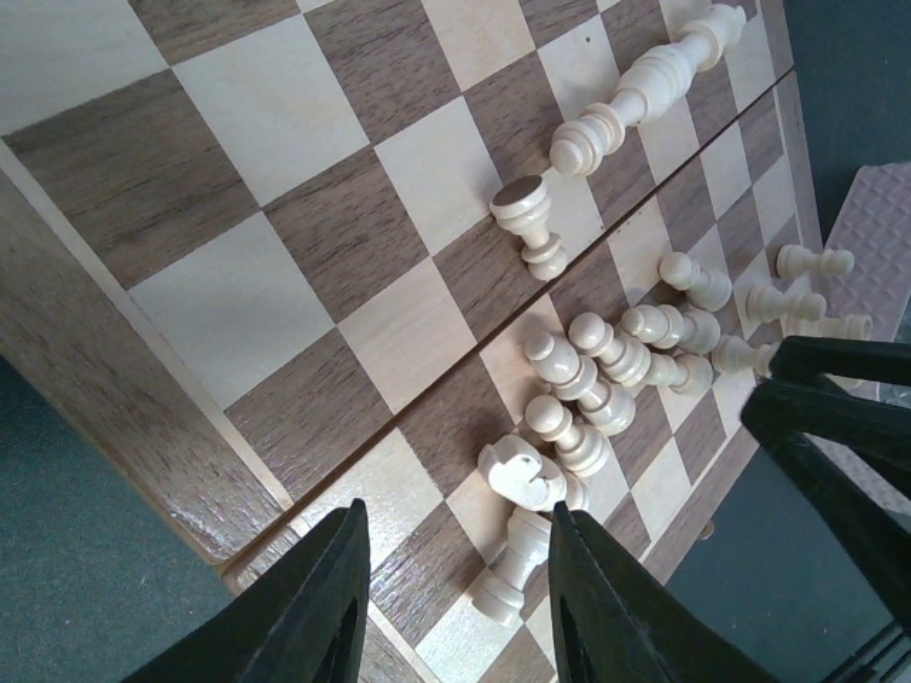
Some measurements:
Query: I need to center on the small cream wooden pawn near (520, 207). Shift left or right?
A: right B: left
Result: A
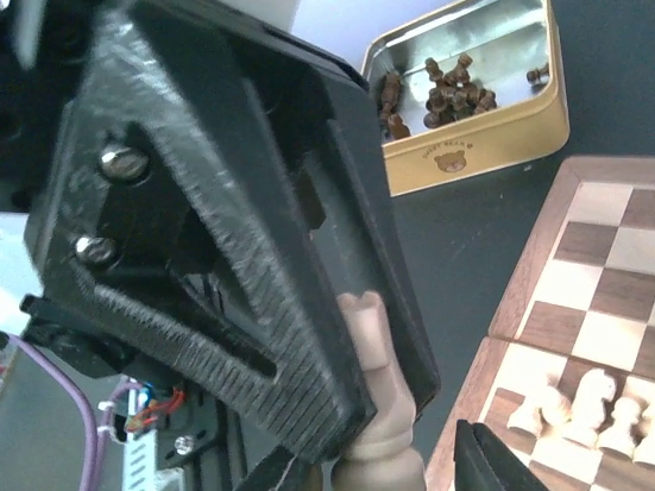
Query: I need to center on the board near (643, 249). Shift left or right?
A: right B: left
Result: A
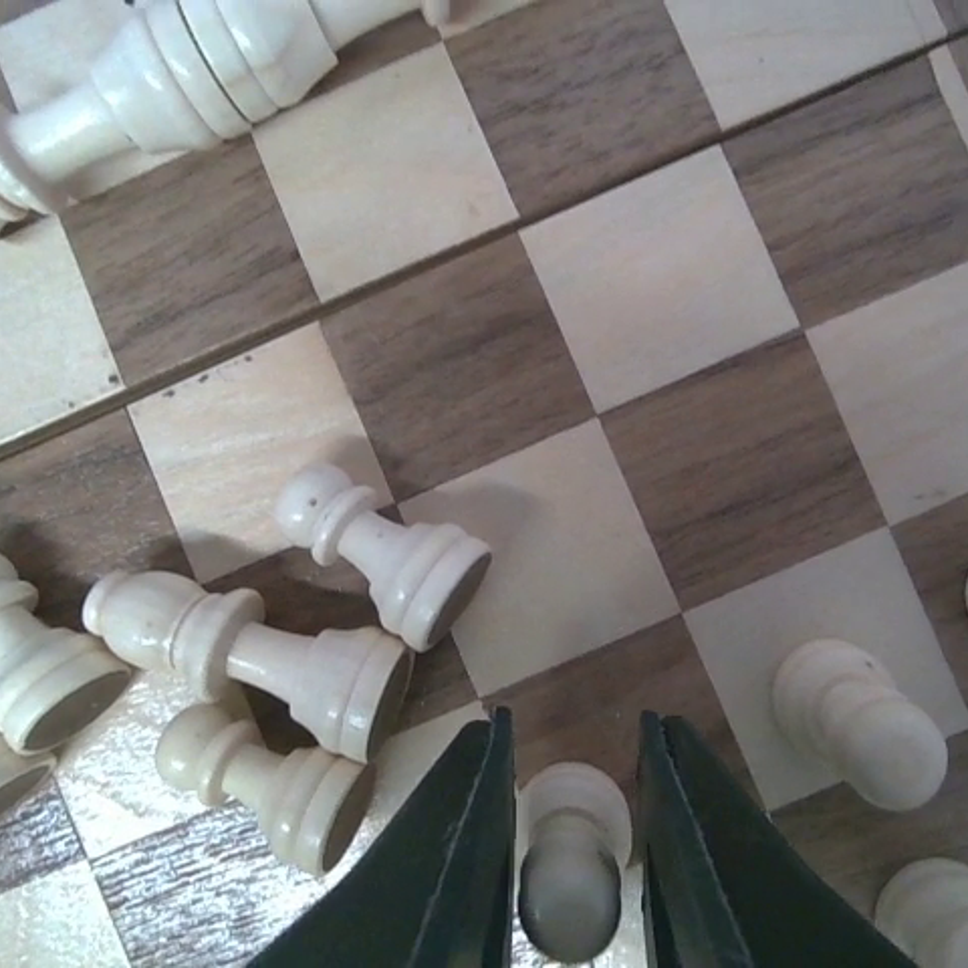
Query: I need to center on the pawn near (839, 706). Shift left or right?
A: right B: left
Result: A
